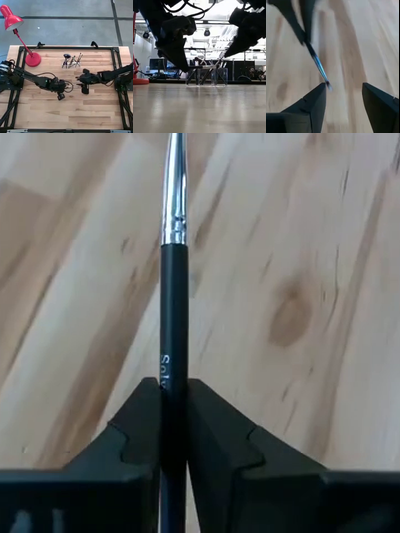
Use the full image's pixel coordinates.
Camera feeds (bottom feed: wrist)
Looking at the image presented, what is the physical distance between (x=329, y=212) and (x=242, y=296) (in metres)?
0.068

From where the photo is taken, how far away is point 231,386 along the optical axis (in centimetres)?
16.6

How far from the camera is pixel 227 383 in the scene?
0.166 metres

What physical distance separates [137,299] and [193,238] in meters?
0.042

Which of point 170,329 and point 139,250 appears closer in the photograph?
point 170,329

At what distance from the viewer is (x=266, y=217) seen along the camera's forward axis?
0.189 m

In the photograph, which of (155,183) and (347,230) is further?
(347,230)

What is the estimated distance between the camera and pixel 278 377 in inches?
6.81

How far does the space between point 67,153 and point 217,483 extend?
169mm

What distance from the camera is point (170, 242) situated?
0.320 feet

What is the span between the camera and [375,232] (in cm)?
20.2

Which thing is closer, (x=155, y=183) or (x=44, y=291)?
(x=44, y=291)

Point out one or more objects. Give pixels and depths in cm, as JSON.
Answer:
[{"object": "thin brush", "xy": [172, 233], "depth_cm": 9.8}]

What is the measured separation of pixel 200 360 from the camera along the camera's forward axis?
0.165 metres

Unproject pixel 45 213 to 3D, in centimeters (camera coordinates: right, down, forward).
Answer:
(-7.3, -5.6, 16.1)

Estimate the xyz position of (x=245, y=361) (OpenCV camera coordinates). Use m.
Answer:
(0.020, 0.013, 0.170)

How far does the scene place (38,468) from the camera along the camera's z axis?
0.139 metres

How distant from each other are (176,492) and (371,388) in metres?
0.127
